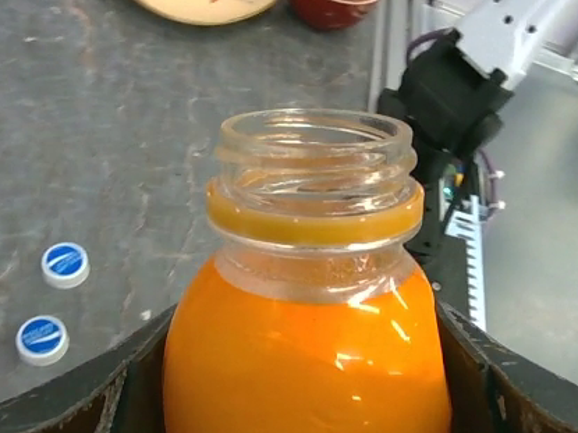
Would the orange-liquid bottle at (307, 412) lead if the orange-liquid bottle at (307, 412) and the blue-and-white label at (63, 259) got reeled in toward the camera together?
yes

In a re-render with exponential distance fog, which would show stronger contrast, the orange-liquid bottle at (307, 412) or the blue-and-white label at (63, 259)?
the orange-liquid bottle

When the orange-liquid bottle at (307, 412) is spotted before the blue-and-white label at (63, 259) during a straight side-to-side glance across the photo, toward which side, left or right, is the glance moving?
left

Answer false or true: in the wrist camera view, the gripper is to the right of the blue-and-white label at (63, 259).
true

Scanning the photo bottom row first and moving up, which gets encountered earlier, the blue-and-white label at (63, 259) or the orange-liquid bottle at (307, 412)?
the orange-liquid bottle

